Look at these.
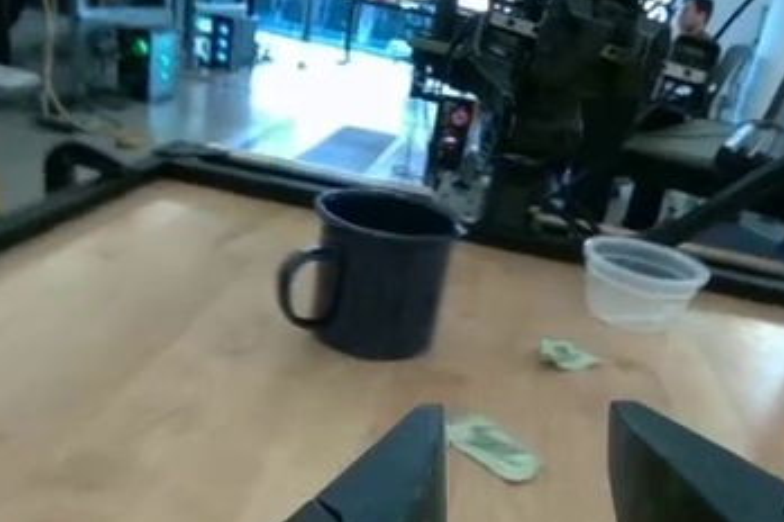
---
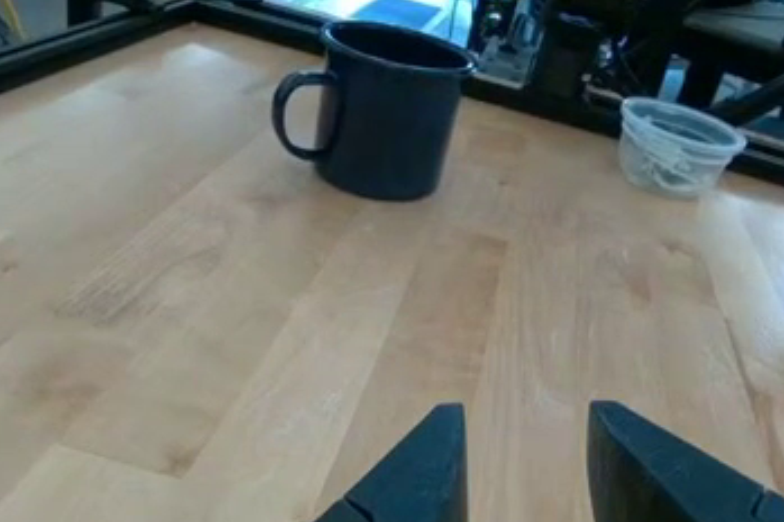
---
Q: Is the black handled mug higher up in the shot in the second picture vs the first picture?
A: Yes.
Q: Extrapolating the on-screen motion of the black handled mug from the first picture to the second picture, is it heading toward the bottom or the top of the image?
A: The top.
